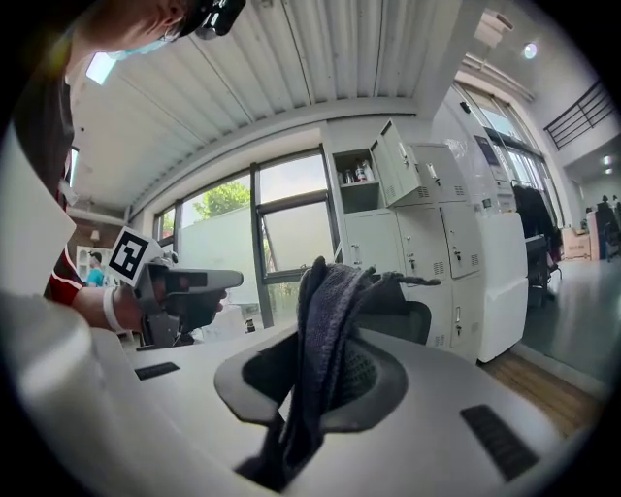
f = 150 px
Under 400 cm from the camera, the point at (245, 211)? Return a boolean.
True
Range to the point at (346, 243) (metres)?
0.808 m.
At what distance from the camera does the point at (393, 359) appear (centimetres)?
5.6 cm.
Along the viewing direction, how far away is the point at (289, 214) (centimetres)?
176.0 cm.
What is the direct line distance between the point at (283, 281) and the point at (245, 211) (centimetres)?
106.5 cm.
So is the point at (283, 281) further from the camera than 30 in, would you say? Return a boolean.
True
